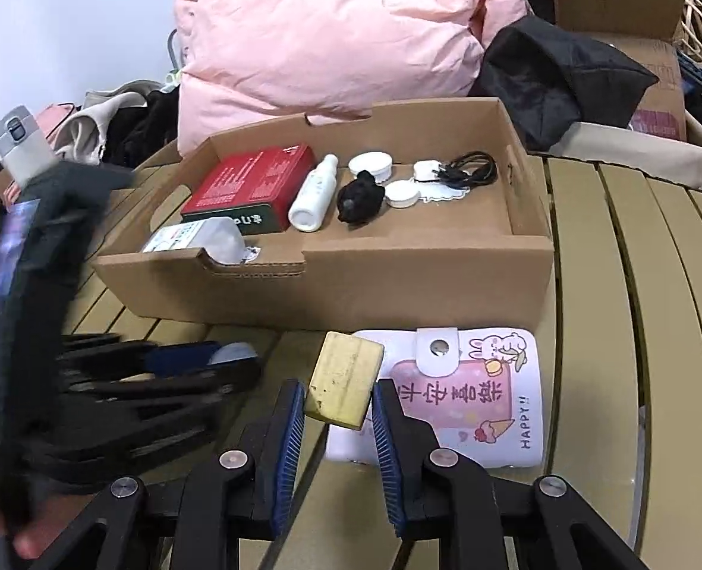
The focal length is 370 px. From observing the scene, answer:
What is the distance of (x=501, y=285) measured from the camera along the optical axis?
162mm

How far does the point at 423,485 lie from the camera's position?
7.1 centimetres

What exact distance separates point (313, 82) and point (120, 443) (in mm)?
359

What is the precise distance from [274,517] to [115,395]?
0.098 metres

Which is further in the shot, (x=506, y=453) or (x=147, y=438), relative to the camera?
(x=506, y=453)

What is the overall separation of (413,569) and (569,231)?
0.250 m

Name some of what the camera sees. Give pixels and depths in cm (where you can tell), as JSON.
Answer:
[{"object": "cardboard box", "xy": [623, 28]}, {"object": "red box", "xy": [248, 179], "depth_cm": 31.8}, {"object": "tray", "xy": [403, 278], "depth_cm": 17.4}, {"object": "yellow block", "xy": [344, 374], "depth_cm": 12.3}, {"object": "pink duvet", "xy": [321, 40], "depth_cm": 31.0}, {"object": "white bottle", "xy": [314, 195], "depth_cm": 29.4}]

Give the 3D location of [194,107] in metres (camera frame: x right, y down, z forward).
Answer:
(-0.196, -0.228, 0.395)

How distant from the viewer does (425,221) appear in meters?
0.278

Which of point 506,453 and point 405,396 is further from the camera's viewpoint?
point 405,396

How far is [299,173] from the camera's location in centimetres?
32.8

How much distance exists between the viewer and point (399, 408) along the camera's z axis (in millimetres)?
99

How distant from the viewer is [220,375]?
0.566 ft

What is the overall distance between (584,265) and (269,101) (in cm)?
35.0

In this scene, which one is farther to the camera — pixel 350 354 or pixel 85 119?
pixel 85 119

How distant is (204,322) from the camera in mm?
252

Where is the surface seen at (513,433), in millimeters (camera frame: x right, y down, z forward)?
(74, 66, 144)

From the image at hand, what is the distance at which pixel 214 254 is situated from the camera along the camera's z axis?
0.260 metres
